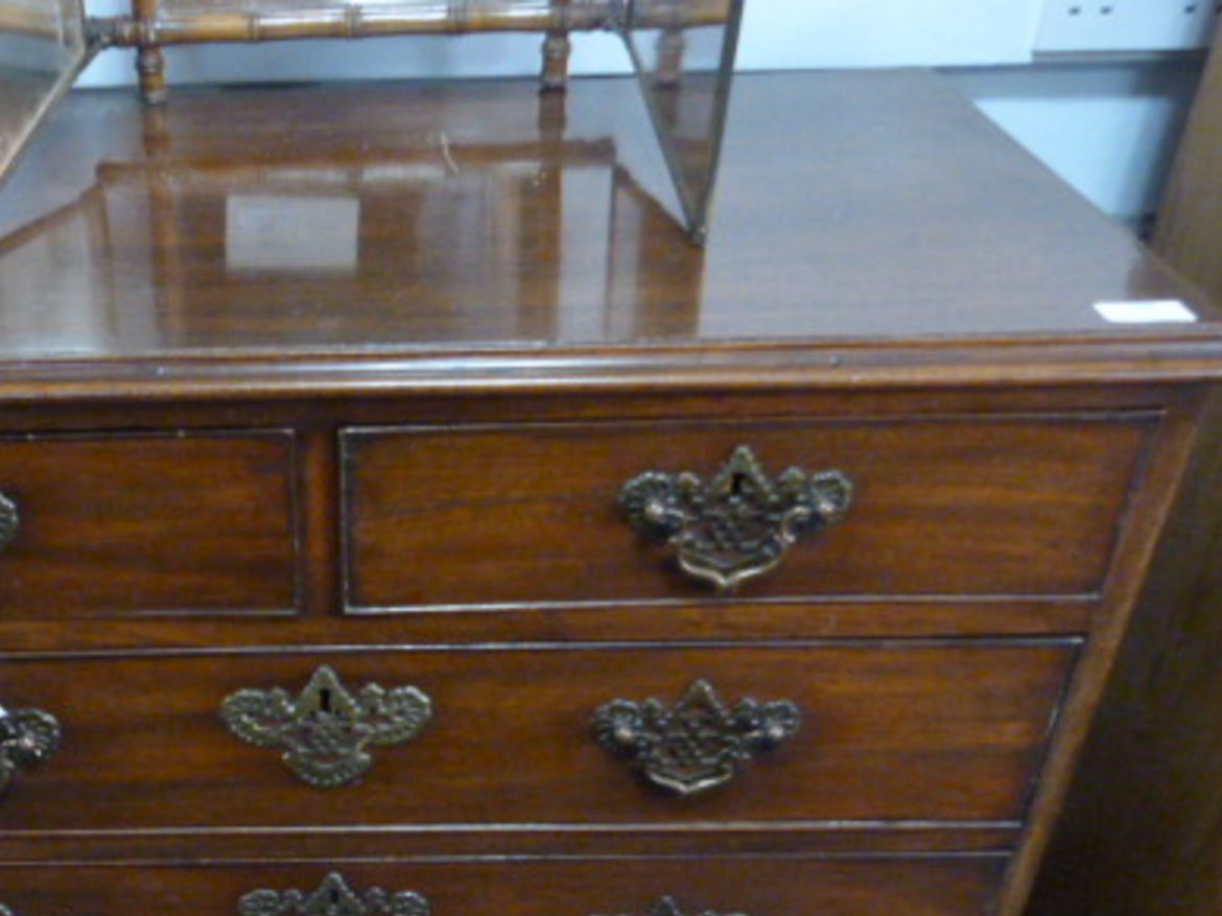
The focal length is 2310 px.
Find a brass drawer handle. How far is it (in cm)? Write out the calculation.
Location: (734, 514)
Endpoints: (628, 522), (849, 506)
Span in the image = √((849 − 628)² + (522 − 506)²) = 222 px
True span ≈ 10.3 cm
Depth = focal length × true span / span in the image = 2310 × 10.3 / 222 = 107.2 cm
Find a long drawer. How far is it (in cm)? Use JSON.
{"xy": [438, 773], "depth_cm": 118.1}
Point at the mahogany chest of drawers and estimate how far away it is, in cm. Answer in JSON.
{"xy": [350, 664], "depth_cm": 113.7}
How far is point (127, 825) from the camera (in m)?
1.209
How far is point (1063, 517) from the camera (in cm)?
107.9
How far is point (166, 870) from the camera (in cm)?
123.1
